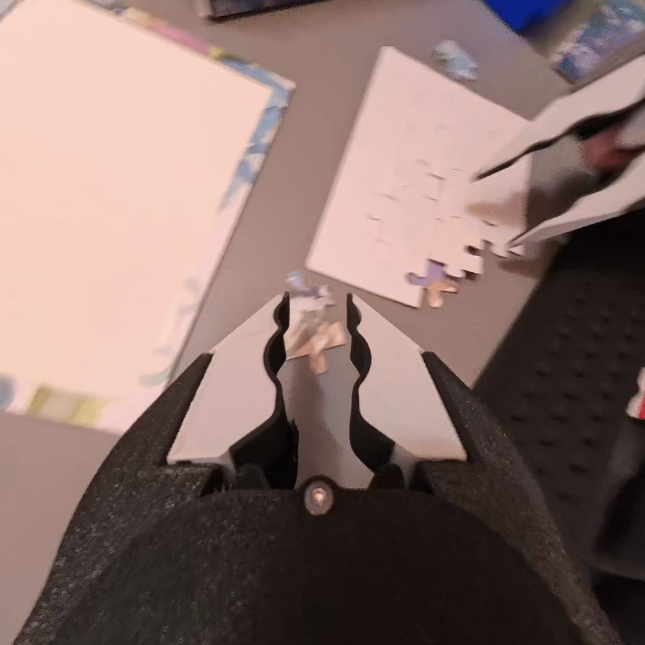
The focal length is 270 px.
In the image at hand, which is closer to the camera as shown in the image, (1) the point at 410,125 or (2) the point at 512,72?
(1) the point at 410,125

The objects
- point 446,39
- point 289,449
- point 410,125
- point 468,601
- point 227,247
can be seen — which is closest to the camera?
point 468,601

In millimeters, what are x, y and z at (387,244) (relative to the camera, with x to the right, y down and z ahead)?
(54, -65, 225)

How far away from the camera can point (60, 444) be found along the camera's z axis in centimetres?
14.5

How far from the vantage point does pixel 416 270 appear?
0.739 ft

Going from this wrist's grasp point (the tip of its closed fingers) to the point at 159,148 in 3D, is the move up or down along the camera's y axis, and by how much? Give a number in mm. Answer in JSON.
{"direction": "up", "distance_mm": 113}

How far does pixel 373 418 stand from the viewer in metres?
0.071

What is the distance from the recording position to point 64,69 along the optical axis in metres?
0.197

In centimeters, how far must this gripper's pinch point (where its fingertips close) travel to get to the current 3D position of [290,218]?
9.1

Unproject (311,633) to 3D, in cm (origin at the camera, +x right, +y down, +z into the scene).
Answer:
(-0.2, 4.3, 3.7)

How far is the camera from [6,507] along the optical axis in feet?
0.439

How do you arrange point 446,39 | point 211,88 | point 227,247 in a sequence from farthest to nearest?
point 446,39 → point 211,88 → point 227,247

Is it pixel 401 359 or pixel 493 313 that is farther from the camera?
pixel 493 313

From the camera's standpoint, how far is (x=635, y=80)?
6.69 inches

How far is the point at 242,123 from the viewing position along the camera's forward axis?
0.221 m

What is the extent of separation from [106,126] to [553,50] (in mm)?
537

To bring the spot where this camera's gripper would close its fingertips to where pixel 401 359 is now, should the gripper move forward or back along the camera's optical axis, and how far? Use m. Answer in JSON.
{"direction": "back", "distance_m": 0.062}

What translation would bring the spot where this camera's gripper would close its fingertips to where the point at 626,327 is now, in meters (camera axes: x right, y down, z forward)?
(0.256, 0.019, 0.075)

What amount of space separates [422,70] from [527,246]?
21.8 cm

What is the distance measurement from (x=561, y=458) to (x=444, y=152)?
276 millimetres

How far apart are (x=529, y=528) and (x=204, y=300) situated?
18.3 centimetres

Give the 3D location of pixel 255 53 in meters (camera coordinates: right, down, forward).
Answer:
(-0.060, -0.240, 0.242)

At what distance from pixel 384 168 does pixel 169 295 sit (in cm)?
20.8

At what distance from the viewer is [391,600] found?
40 millimetres

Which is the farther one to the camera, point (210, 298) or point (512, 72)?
point (512, 72)

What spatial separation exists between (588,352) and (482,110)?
271 millimetres

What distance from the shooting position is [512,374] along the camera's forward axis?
0.202 metres
